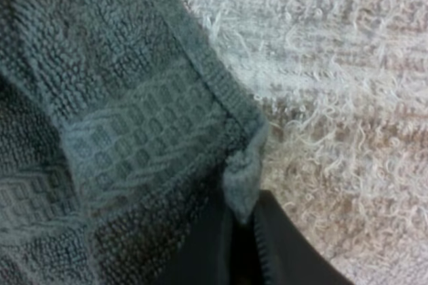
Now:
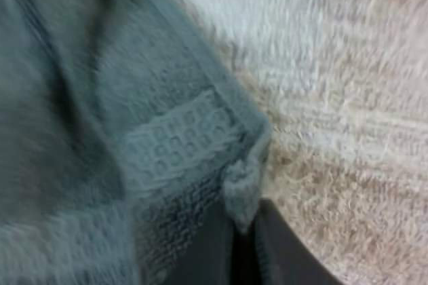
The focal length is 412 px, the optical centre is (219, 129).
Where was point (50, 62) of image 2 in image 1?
out of view
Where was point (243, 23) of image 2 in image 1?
out of view
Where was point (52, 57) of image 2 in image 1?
out of view
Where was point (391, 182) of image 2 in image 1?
out of view
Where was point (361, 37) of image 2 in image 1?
out of view
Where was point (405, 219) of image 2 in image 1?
out of view
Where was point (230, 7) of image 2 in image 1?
out of view
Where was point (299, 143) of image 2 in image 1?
[318, 92]
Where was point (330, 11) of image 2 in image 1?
out of view
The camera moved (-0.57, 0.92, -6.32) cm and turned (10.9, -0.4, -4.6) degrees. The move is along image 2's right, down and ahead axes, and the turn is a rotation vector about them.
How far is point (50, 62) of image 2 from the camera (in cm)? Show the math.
Same point in image 1: out of view, so can't triangulate
Estimated depth ~ 16.6 cm
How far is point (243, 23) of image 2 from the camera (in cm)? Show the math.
Same point in image 1: out of view, so can't triangulate
Estimated depth ~ 18.9 cm
